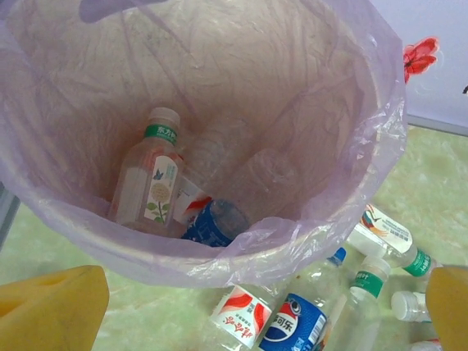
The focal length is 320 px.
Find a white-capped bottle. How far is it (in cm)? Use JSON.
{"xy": [146, 190], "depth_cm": 34.8}
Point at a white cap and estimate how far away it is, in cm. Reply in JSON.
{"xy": [166, 113], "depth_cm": 40.8}
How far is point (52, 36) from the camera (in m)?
0.244
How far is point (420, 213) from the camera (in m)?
0.573
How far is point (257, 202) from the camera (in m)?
0.375
